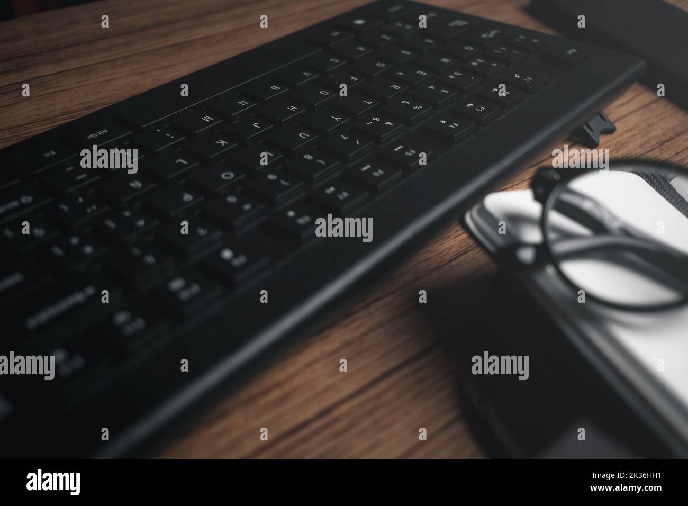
the keyboard key @ (x=208, y=84) observed depth (metres): 0.378
the keyboard stand foot @ (x=594, y=129) observed depth (metres): 0.413
depth to the point at (x=670, y=321) (metres): 0.294
the point at (x=537, y=101) depth estimate (metres): 0.378
